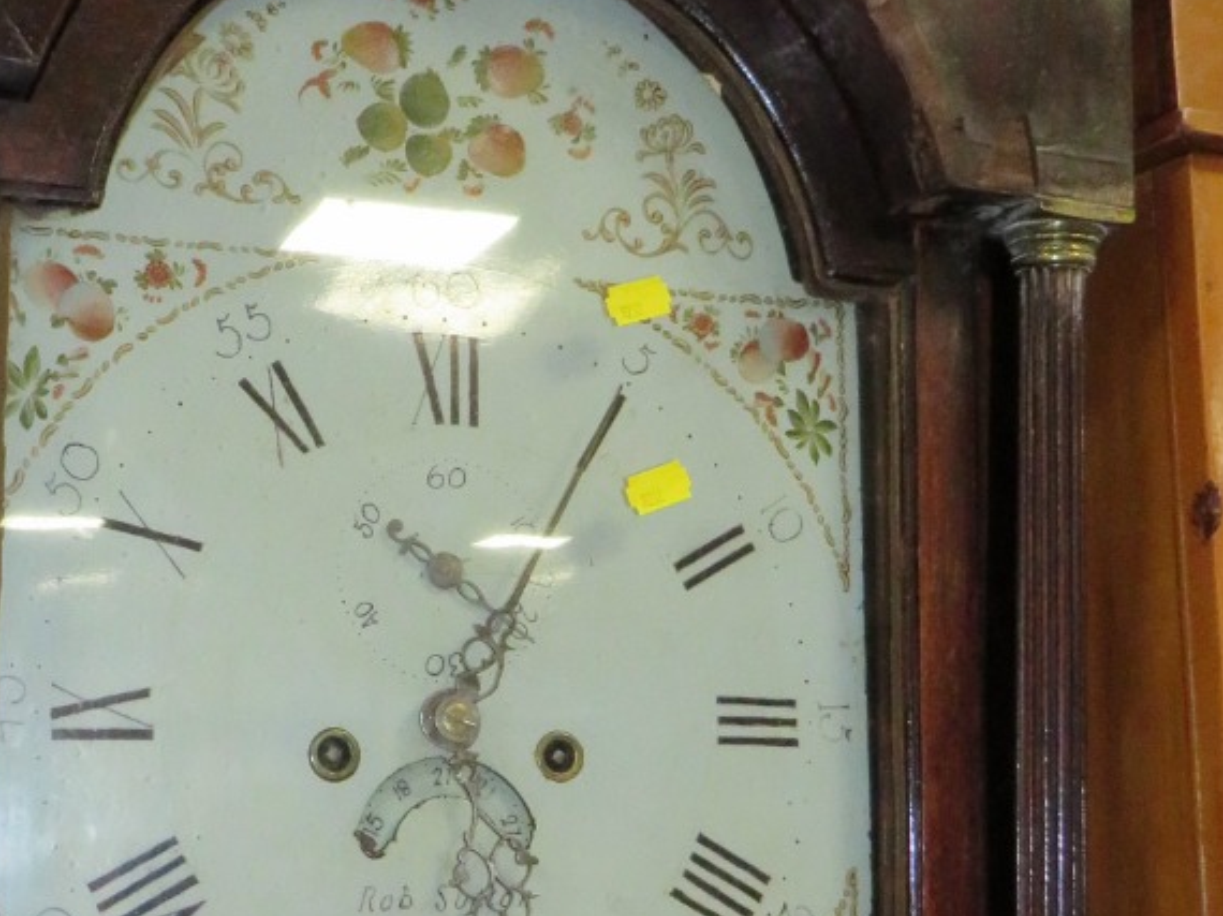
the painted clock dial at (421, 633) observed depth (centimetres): 99
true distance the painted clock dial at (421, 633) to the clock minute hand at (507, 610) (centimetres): 4
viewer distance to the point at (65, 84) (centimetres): 95
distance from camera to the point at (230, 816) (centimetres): 96
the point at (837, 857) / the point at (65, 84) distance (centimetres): 42
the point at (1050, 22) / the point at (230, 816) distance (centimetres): 46
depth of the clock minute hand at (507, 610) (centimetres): 101
